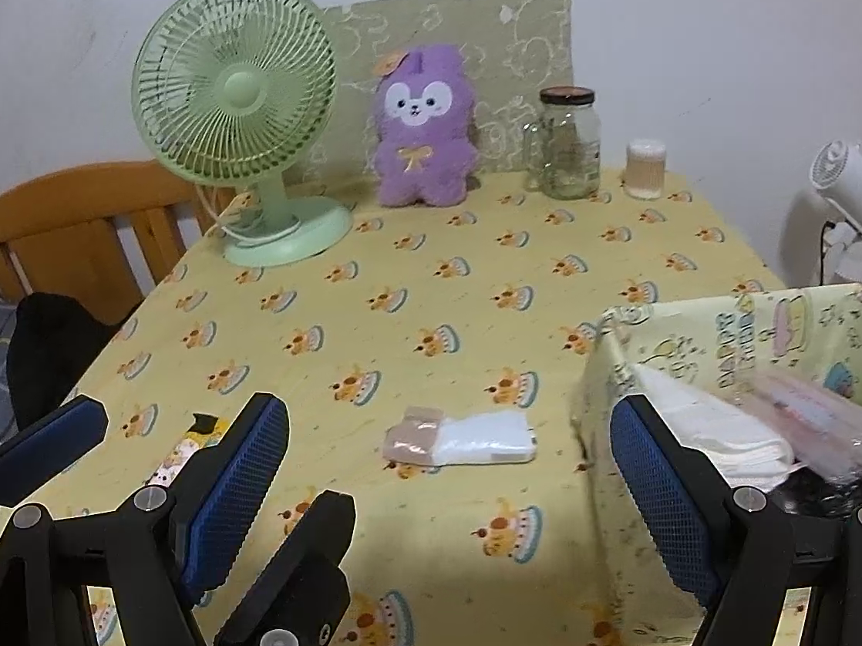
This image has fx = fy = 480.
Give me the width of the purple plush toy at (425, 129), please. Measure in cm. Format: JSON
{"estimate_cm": 12.5}
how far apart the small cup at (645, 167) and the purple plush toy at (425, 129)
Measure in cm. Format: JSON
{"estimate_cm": 29.4}
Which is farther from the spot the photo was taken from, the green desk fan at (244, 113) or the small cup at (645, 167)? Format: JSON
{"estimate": "small cup"}
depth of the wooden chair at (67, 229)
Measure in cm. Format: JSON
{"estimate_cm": 75.4}
